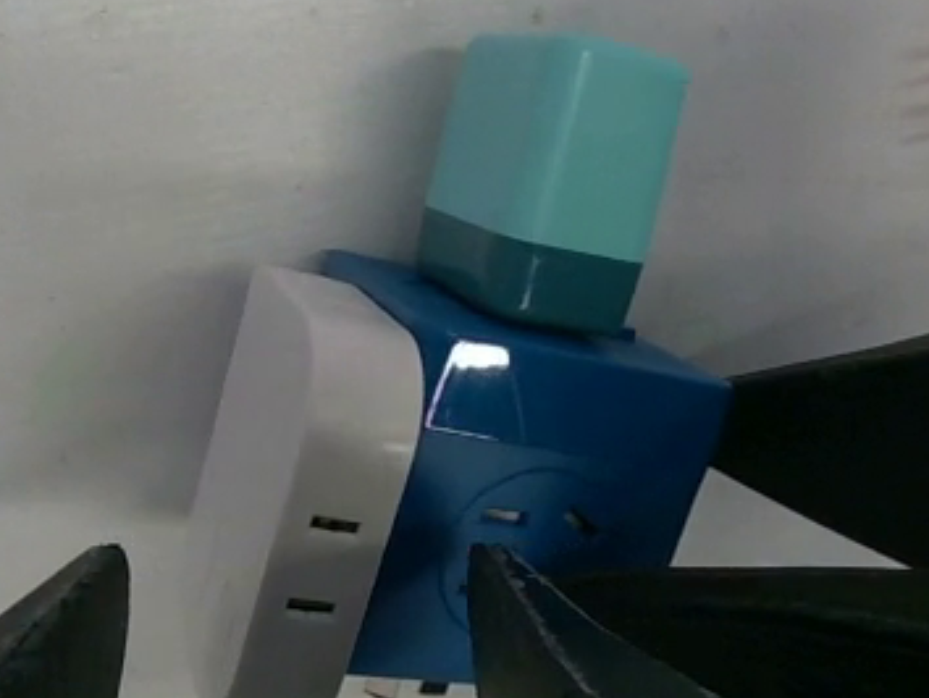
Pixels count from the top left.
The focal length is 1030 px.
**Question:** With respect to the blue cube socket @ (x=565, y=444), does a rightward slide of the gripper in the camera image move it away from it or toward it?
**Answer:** toward it

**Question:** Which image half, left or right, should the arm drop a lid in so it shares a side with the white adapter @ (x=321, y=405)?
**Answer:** left

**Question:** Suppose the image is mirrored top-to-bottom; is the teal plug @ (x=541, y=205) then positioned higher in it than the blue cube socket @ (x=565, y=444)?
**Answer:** no

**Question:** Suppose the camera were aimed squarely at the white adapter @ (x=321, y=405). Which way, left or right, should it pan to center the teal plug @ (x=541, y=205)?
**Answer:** right

